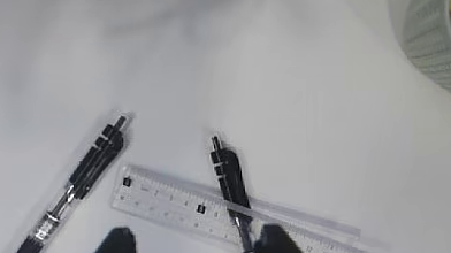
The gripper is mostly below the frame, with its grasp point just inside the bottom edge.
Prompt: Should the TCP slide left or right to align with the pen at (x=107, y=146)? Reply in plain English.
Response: To bring the tool in line with the pen at (x=107, y=146), nudge it left.

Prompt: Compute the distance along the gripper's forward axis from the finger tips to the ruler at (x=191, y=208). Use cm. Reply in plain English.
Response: To be level with the ruler at (x=191, y=208), the gripper must still advance 20.4 cm.

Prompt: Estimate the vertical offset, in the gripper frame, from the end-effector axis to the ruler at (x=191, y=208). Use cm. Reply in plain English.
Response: The TCP, moving up or down in the gripper frame to center on the ruler at (x=191, y=208), needs to go 12.4 cm down.

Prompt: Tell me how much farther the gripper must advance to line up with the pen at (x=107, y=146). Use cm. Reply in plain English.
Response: The axial distance from the jaws to the pen at (x=107, y=146) is 21.5 cm.

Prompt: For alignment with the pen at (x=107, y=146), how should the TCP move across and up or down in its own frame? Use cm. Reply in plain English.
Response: The sideways and vertical offset from the gripper's axis to the pen at (x=107, y=146) is 4.9 cm left and 8.4 cm down.

